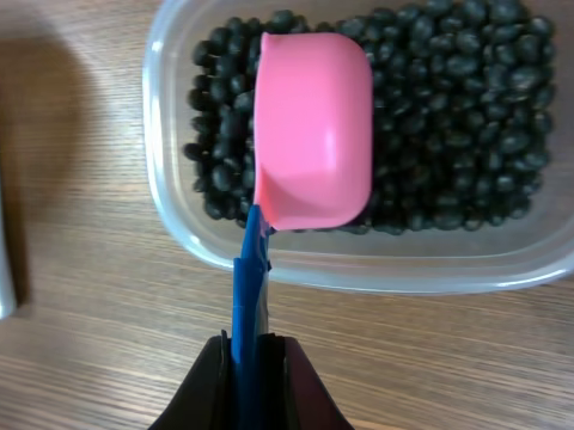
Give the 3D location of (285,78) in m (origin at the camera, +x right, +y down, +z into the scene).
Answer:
(-0.001, -0.044, 0.124)

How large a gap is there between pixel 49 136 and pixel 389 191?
0.740 ft

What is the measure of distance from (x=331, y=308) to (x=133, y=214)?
135mm

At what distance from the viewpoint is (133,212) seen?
24.0 cm

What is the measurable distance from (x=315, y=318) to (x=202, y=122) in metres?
0.123

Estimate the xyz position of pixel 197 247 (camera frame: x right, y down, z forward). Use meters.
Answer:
(-0.035, 0.013, 0.150)

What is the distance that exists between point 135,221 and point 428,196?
17.3 cm

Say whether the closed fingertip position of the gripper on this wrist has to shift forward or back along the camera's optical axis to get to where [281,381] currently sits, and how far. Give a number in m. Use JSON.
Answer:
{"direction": "back", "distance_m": 0.017}

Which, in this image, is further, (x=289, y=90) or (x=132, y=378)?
(x=132, y=378)

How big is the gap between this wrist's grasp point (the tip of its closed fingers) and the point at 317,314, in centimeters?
12.6

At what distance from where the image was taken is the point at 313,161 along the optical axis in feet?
0.406

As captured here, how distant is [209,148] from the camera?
16.2 centimetres

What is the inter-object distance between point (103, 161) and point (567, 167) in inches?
9.56

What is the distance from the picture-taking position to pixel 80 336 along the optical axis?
0.265 metres

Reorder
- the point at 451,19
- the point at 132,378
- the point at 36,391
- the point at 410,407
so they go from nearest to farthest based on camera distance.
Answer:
the point at 451,19 < the point at 410,407 < the point at 132,378 < the point at 36,391

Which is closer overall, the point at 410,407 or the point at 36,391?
the point at 410,407

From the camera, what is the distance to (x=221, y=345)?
8.4 centimetres

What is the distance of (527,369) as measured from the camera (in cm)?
19.3

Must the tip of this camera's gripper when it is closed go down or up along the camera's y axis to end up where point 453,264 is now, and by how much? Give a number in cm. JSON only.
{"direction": "up", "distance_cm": 1.9}

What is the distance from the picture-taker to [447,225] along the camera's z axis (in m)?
0.158

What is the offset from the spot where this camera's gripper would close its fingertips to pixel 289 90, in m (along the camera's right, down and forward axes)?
(0.009, -0.074, 0.029)

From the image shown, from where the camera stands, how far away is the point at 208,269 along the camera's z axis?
9.09 inches

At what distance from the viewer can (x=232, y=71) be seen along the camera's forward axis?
15.4 centimetres

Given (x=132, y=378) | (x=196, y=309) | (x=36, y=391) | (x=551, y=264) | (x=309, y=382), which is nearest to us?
(x=309, y=382)

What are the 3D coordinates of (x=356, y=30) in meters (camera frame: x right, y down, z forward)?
(0.028, -0.076, 0.161)

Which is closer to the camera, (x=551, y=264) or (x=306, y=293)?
(x=551, y=264)
